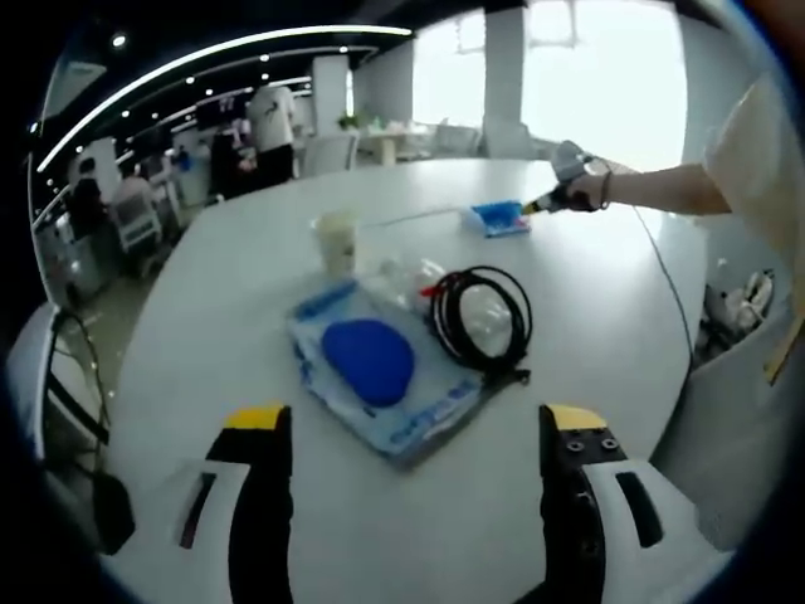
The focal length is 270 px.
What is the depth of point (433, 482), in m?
0.161
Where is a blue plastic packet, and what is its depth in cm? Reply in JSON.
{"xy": [501, 217], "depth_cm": 50.9}
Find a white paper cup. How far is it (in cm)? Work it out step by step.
Location: (342, 220)
Endpoints: (318, 244), (355, 244)
Apparent size = 355 − 318 = 37 px
Actual size ≈ 4.8 cm
Depth = focal length × actual size / apparent size = 270 × 4.8 / 37 = 35.0 cm
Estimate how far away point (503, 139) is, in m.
1.342
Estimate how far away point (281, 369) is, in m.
0.240
